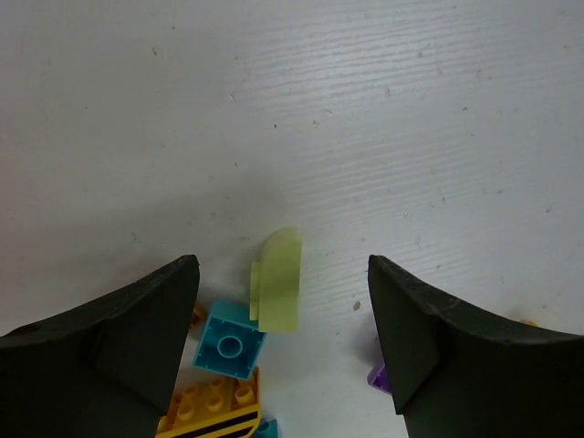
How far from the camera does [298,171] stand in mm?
192

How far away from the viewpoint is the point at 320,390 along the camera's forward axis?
0.222 m

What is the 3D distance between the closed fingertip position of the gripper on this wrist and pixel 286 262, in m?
0.021

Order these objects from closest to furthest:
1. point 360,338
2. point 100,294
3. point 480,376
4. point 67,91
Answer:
point 480,376 < point 67,91 < point 100,294 < point 360,338

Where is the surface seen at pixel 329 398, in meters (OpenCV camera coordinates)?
(0.022, 0.110, 0.223)

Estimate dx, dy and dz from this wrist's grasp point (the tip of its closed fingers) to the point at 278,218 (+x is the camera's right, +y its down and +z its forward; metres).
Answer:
(-0.003, -0.019, 0.047)

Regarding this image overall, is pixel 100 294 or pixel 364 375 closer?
pixel 100 294

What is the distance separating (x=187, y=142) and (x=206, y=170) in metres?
0.017

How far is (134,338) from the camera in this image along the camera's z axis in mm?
93

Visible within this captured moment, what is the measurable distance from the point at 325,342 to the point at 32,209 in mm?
176

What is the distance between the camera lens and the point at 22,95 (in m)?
0.171

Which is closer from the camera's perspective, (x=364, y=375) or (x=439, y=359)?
(x=439, y=359)

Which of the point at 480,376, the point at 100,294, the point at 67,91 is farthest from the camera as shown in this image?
the point at 100,294

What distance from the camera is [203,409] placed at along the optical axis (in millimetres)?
190

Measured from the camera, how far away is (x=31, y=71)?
0.169 m

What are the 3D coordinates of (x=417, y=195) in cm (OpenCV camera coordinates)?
(6.9, -1.6, 20.1)

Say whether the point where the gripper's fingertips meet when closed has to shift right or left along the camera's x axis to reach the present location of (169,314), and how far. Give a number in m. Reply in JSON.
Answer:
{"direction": "left", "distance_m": 0.036}

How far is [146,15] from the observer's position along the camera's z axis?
16.9 centimetres

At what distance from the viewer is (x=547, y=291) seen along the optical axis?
223 mm

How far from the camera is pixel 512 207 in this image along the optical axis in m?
0.209

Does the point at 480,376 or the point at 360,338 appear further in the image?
the point at 360,338

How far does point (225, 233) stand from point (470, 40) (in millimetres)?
166

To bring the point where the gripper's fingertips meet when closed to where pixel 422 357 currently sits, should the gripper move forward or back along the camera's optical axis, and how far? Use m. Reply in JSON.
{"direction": "back", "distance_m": 0.063}

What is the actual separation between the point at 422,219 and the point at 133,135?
0.163 m

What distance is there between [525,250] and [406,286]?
156mm

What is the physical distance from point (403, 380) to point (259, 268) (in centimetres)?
9.3

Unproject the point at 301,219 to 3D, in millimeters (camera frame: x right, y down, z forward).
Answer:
(4, -3, 198)
